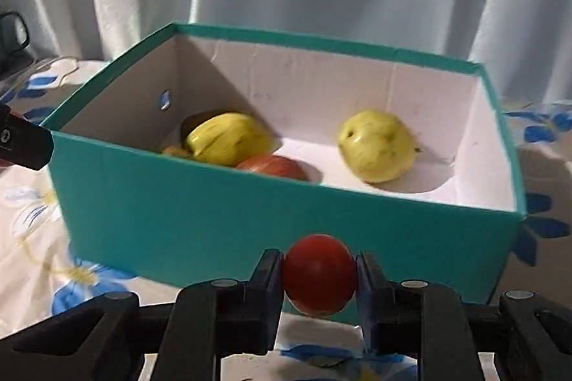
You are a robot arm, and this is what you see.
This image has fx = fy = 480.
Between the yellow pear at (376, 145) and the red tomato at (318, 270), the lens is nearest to the red tomato.
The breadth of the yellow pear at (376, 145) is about 2 inches.
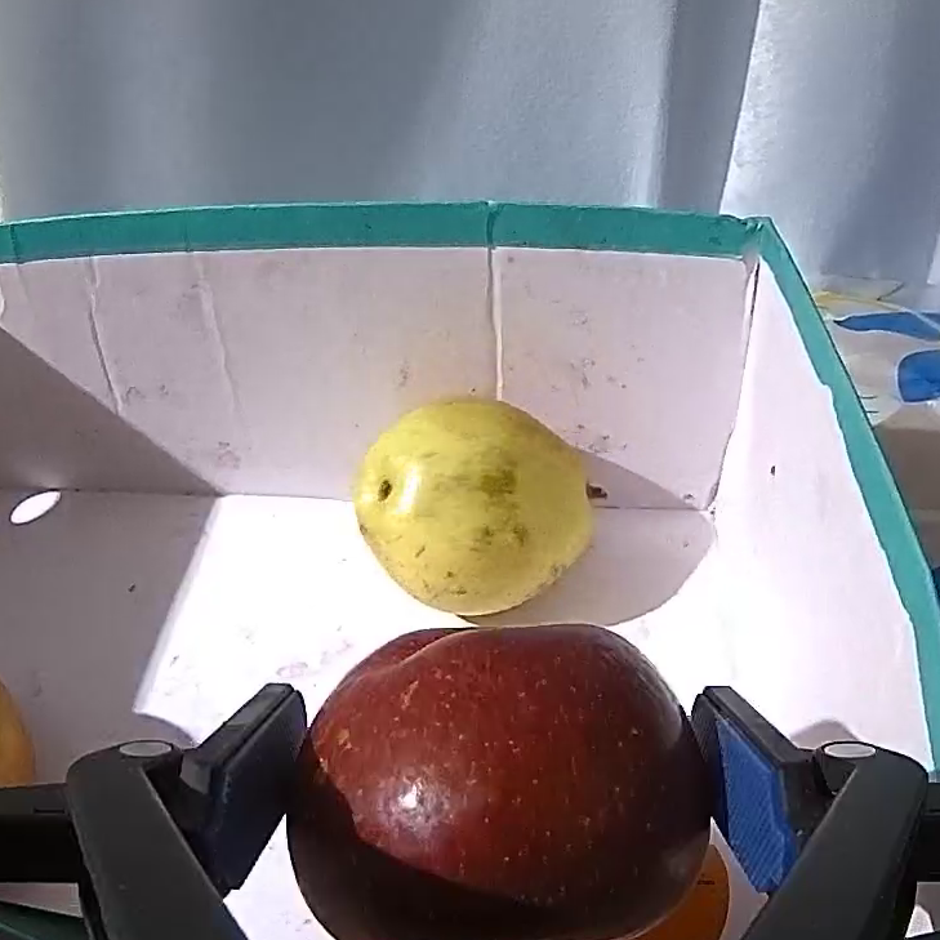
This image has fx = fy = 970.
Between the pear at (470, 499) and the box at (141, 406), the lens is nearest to the pear.
